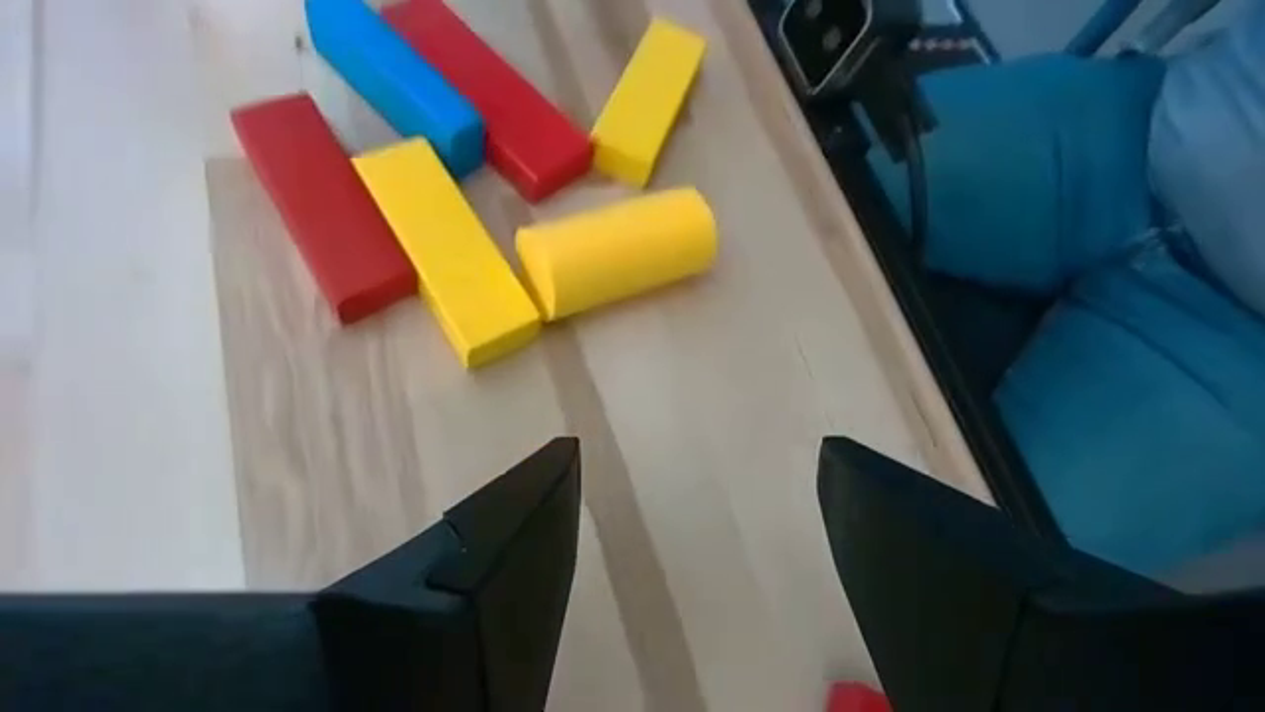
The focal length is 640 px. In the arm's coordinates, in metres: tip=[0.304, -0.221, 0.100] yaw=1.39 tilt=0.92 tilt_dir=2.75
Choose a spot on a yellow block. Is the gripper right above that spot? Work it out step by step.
Yellow block: pixel (471, 289)
Going straight down, the gripper lands at: (596, 583)
Error right in the image: about -0.046 m
Error up in the image: about 0.077 m
Image right, in the arm's axes = (cos(yaw), sin(yaw)) = (cos(1.39), sin(1.39)) = (0.180, 0.984)
Image up, in the arm's axes = (-sin(yaw), cos(yaw)) = (-0.984, 0.180)
Move = error right * image right + error up * image up = -0.046 * (0.180, 0.984) + 0.077 * (-0.984, 0.180) = (-0.084, -0.031) m
Goal = tip + move = (0.304, -0.221) + (-0.084, -0.031) = (0.220, -0.252) m
Distance to move = sqrt((-0.084)^2 + (-0.031)^2) = 0.090 m
Lined up (within 0.02 m)? 0.090 >= 0.02, so no
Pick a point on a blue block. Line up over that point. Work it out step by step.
Blue block: pixel (362, 48)
Going straight down, the gripper lands at: (596, 583)
Error right in the image: about -0.092 m
Error up in the image: about 0.157 m
Image right, in the arm's axes = (cos(yaw), sin(yaw)) = (cos(1.39), sin(1.39)) = (0.180, 0.984)
Image up, in the arm's axes = (-sin(yaw), cos(yaw)) = (-0.984, 0.180)
Move = error right * image right + error up * image up = -0.092 * (0.180, 0.984) + 0.157 * (-0.984, 0.180) = (-0.171, -0.062) m
Goal = tip + move = (0.304, -0.221) + (-0.171, -0.062) = (0.133, -0.283) m
Distance to move = sqrt((-0.171)^2 + (-0.062)^2) = 0.182 m
Lined up before the move (within 0.02 m)? 0.182 >= 0.02, so no
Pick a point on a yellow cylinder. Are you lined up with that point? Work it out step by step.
Yellow cylinder: pixel (599, 256)
Going straight down, the gripper lands at: (596, 583)
Error right in the image: about -0.009 m
Error up in the image: about 0.088 m
Image right, in the arm's axes = (cos(yaw), sin(yaw)) = (cos(1.39), sin(1.39)) = (0.180, 0.984)
Image up, in the arm's axes = (-sin(yaw), cos(yaw)) = (-0.984, 0.180)
Move = error right * image right + error up * image up = -0.009 * (0.180, 0.984) + 0.088 * (-0.984, 0.180) = (-0.088, 0.007) m
Goal = tip + move = (0.304, -0.221) + (-0.088, 0.007) = (0.216, -0.214) m
Distance to move = sqrt((-0.088)^2 + 0.007^2) = 0.088 m
Lined up (within 0.02 m)? 0.088 >= 0.02, so no
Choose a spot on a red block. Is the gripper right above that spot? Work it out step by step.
Red block: pixel (340, 234)
Going straight down, the gripper lands at: (596, 583)
Error right in the image: about -0.085 m
Error up in the image: about 0.090 m
Image right, in the arm's axes = (cos(yaw), sin(yaw)) = (cos(1.39), sin(1.39)) = (0.180, 0.984)
Image up, in the arm's axes = (-sin(yaw), cos(yaw)) = (-0.984, 0.180)
Move = error right * image right + error up * image up = -0.085 * (0.180, 0.984) + 0.090 * (-0.984, 0.180) = (-0.104, -0.067) m
Goal = tip + move = (0.304, -0.221) + (-0.104, -0.067) = (0.200, -0.288) m
Distance to move = sqrt((-0.104)^2 + (-0.067)^2) = 0.124 m
Lined up (within 0.02 m)? 0.124 >= 0.02, so no
